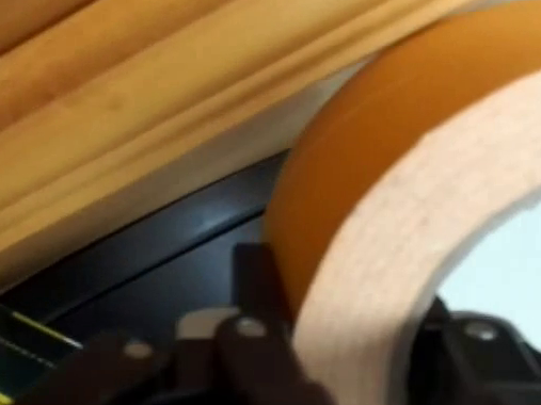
When point column 249, row 392 and point column 267, row 319 are compared by camera distance, the farther is point column 267, row 319.
The distance from the camera to point column 94, row 375 is 0.110 m.
Between point column 484, row 374 and point column 124, row 292, the object deeper in the scene is point column 124, row 292.
The segment joining point column 94, row 375 and point column 484, row 374 has a length of 0.056 m.
Point column 435, row 38 is at a depth of 0.150 m.
